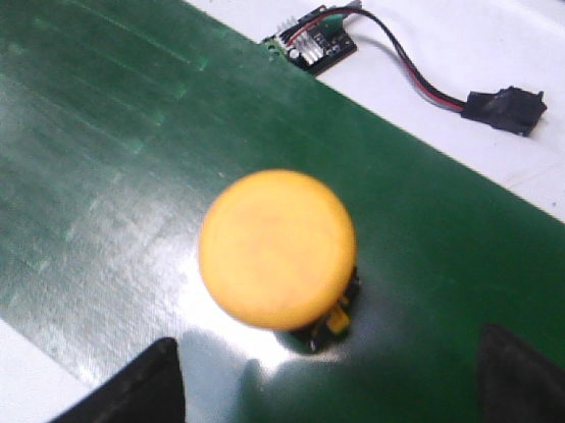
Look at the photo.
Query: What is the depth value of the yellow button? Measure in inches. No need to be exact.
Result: 5in
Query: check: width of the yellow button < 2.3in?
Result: yes
